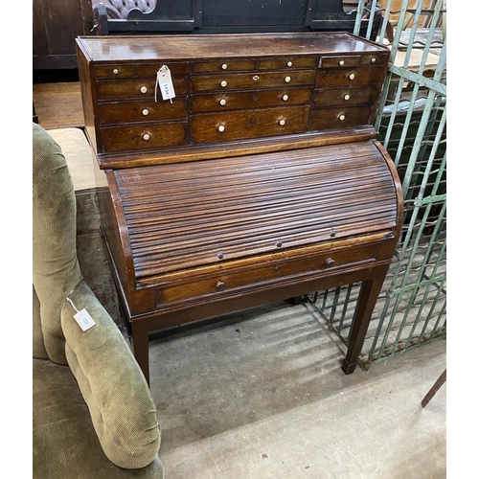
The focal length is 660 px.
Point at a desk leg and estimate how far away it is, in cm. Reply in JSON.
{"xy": [363, 318], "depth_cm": 240.6}
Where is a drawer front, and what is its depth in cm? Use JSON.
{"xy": [267, 274], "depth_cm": 205.2}
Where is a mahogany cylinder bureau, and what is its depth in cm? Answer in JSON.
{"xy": [238, 173], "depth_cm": 205.3}
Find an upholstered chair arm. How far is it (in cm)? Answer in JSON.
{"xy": [111, 384], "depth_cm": 169.0}
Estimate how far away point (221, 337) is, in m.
2.700
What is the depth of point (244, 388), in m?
2.481
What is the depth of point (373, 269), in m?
2.254
